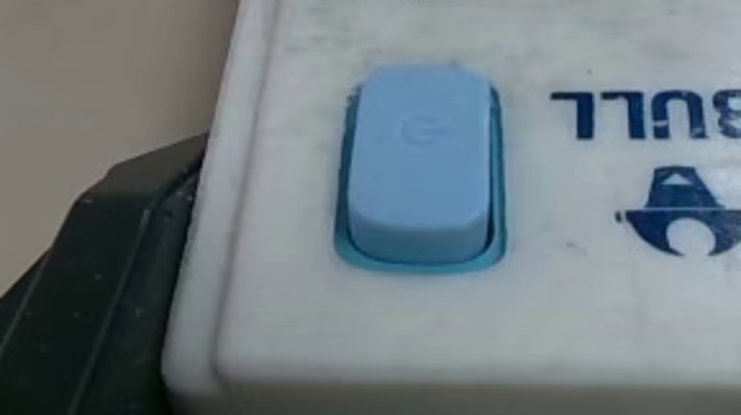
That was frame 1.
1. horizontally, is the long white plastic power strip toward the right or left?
right
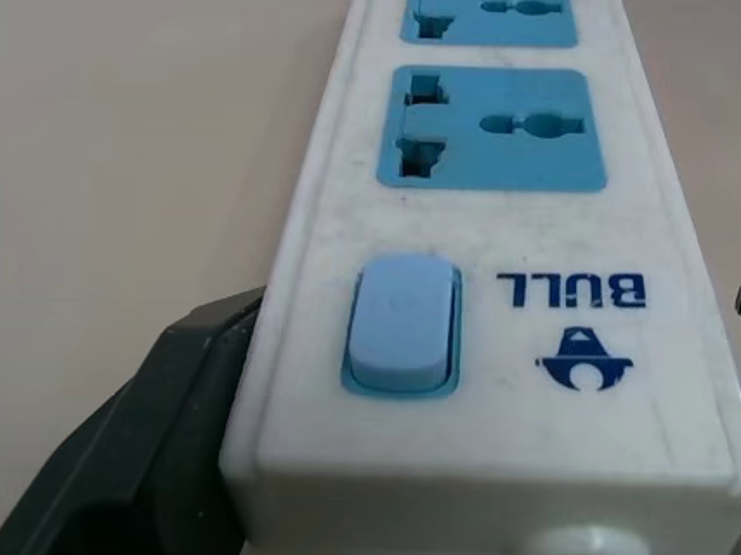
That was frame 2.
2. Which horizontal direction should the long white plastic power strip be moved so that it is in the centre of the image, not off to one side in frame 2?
left
